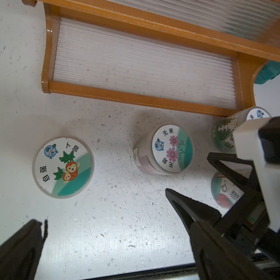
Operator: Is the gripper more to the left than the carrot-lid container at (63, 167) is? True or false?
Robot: false
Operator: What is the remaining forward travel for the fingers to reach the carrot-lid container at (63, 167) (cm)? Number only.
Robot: 11.6
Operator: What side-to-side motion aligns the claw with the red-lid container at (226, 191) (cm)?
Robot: right 22.3
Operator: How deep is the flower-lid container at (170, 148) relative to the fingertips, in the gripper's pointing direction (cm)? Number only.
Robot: 16.2
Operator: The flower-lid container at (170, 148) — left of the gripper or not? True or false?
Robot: false
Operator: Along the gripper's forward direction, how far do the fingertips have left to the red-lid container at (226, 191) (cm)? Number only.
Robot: 17.9
